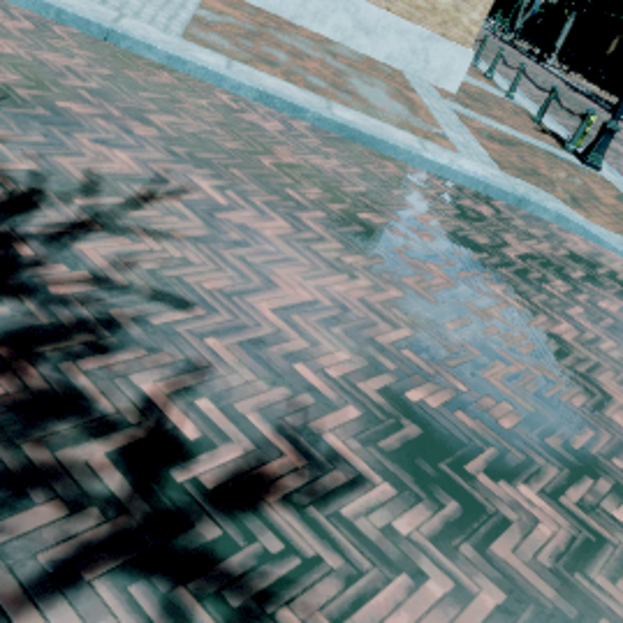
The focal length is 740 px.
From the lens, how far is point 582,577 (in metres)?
3.41

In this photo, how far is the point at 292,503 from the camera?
10.2ft

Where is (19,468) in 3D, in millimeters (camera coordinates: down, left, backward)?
(530, 992, -2740)

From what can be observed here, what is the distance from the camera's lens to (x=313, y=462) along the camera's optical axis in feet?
11.1

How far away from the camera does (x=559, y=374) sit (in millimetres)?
5179

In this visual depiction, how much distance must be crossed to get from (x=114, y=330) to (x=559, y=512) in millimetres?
2375

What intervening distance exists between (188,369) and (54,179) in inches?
71.1

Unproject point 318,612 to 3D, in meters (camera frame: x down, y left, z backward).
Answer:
(1.04, -0.04, -2.71)

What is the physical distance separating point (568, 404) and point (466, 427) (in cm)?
111

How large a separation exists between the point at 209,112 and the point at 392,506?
15.7 feet

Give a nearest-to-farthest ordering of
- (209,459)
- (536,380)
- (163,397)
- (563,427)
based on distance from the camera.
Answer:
(209,459)
(163,397)
(563,427)
(536,380)

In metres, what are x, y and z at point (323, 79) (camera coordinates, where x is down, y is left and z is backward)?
(-3.17, -0.18, -9.86)

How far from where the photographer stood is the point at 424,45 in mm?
13403

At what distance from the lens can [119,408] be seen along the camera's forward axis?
3179 millimetres

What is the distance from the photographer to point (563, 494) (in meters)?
3.92

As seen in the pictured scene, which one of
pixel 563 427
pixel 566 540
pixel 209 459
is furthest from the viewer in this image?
pixel 563 427

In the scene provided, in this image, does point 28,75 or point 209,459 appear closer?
point 209,459

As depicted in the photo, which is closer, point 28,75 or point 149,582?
point 149,582

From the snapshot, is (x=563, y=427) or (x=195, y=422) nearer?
(x=195, y=422)

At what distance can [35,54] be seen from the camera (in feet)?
21.0

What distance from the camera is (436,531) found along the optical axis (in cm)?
330

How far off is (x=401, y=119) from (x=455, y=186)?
185cm

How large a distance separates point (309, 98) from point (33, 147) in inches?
168
